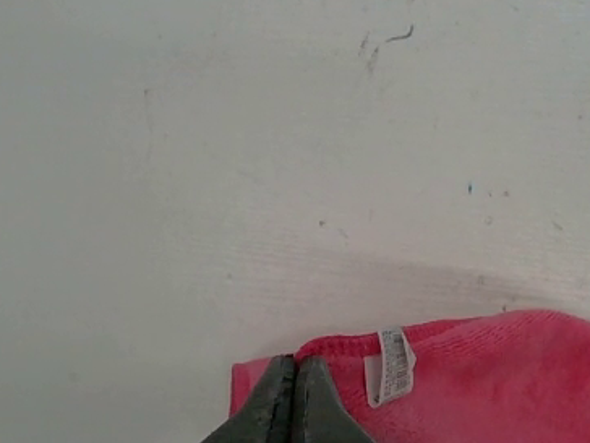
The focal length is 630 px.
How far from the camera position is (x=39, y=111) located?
0.37m

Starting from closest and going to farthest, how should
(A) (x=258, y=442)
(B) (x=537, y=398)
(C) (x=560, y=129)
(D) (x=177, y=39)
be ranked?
1. (A) (x=258, y=442)
2. (B) (x=537, y=398)
3. (C) (x=560, y=129)
4. (D) (x=177, y=39)

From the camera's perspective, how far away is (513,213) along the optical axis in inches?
12.30

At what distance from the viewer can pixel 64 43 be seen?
1.231ft

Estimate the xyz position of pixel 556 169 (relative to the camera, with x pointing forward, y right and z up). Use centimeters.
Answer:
(31.3, 13.2, 2.6)

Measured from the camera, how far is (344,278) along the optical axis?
0.32 metres

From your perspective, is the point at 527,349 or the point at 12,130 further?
the point at 12,130

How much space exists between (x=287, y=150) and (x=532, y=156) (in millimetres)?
127

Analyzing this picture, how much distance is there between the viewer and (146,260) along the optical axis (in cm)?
34.2

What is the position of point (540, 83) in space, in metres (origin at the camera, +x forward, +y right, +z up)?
(0.322, 0.127, 0.071)

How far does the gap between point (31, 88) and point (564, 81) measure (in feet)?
0.96

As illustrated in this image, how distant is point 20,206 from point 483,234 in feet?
0.83

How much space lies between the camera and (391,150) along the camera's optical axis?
33.0 cm

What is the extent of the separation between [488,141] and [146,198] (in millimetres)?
183

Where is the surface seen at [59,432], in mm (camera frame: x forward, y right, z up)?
(333, -124, -111)

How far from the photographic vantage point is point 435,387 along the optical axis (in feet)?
0.94

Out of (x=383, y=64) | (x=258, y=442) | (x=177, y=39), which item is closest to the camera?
(x=258, y=442)

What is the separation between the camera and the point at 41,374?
0.34m

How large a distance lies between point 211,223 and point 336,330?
8.7cm

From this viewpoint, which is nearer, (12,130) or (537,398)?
(537,398)

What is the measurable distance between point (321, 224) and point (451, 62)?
0.359ft

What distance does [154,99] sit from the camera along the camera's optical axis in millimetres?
358

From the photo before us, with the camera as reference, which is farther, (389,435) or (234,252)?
(234,252)
